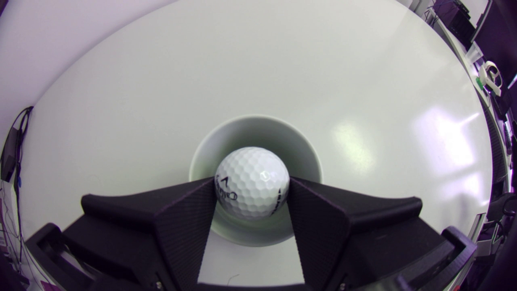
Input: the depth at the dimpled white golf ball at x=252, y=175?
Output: 109 mm or so.
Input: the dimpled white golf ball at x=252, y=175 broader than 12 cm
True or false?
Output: False
